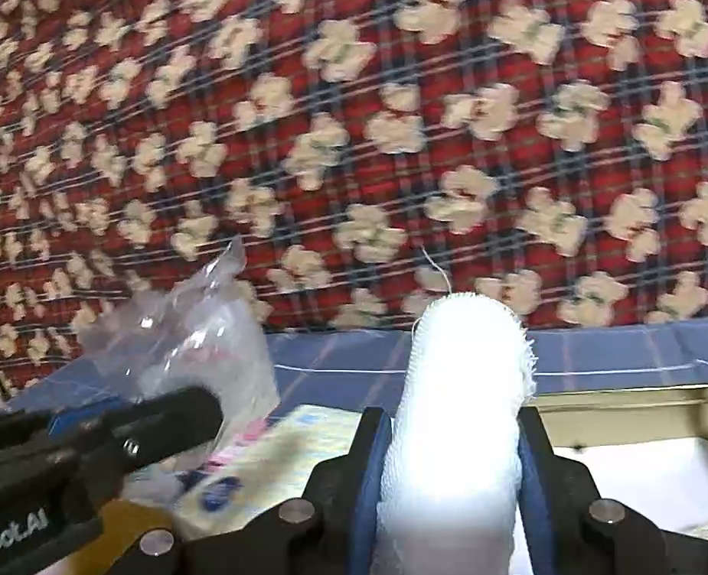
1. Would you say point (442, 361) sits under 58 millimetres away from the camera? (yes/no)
no
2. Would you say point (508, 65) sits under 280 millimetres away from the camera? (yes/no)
no
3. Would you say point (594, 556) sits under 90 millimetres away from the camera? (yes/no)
yes
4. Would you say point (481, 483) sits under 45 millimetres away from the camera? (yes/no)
no
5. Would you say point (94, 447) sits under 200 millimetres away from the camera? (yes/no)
yes
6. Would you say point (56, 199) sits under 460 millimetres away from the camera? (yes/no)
no
